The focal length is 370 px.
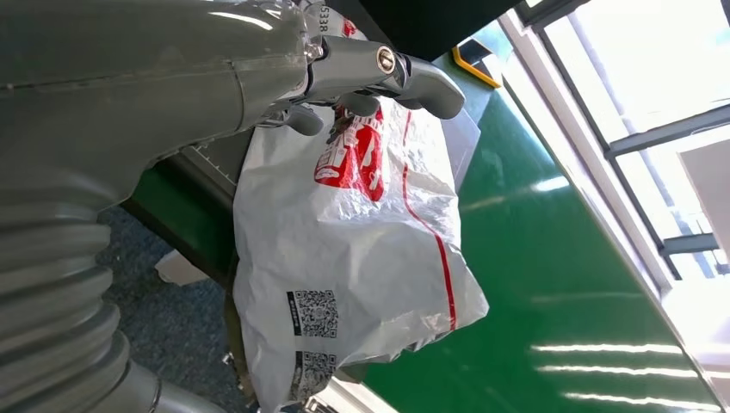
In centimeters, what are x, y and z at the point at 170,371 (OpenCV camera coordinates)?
(-43.1, 36.9, 80.9)

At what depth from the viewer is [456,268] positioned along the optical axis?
22.7 cm

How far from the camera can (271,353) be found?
238 millimetres

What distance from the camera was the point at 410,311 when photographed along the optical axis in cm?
21.7

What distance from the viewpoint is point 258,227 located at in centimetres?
25.2

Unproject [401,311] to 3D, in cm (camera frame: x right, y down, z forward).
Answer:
(2.1, 6.3, 21.6)

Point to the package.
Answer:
[361,249]

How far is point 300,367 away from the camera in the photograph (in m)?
0.23

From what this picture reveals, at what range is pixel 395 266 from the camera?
227 millimetres

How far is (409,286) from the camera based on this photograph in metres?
0.22

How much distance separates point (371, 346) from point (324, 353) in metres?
0.03

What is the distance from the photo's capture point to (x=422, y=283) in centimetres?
22.4
